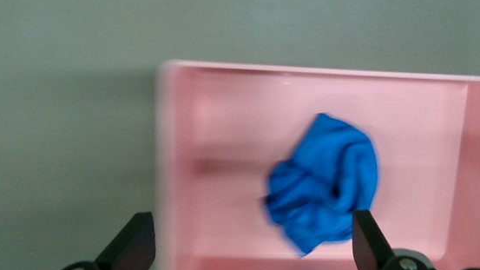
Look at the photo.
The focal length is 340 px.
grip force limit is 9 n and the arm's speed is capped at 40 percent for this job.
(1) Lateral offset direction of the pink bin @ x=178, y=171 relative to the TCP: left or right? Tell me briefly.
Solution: From what I can see, left.
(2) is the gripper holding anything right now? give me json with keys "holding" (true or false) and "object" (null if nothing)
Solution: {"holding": false, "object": null}
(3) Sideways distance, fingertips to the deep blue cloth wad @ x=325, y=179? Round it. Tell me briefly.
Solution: 6 centimeters right to line up with the deep blue cloth wad @ x=325, y=179.
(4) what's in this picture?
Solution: a crumpled blue cloth sits in a pink bin on a plain greyish surface, with dark gripper fingers at the bottom edge.
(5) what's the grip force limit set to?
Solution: the grip force limit is 9 n.
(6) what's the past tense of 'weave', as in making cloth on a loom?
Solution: wove
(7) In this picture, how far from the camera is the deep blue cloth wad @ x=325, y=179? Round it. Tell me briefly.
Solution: Around 35 centimeters.
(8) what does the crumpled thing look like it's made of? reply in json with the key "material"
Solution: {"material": "fabric"}
